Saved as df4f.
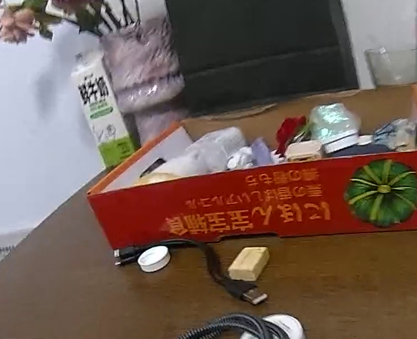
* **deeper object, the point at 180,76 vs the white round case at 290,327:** the point at 180,76
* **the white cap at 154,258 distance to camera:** 38.0 cm
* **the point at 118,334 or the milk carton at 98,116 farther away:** the milk carton at 98,116
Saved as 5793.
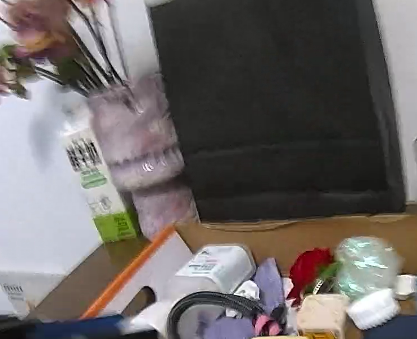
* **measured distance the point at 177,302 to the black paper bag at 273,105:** 23.4 cm
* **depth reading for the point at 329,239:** 38.8 cm
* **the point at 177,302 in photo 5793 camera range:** 34.0 cm
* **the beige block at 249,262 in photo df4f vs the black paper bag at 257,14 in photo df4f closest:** the beige block
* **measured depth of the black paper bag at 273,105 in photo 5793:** 45.3 cm
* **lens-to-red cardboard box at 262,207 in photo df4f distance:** 34.6 cm
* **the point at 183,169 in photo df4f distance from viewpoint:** 46.4 cm
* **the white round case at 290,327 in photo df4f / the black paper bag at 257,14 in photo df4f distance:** 47.3 cm
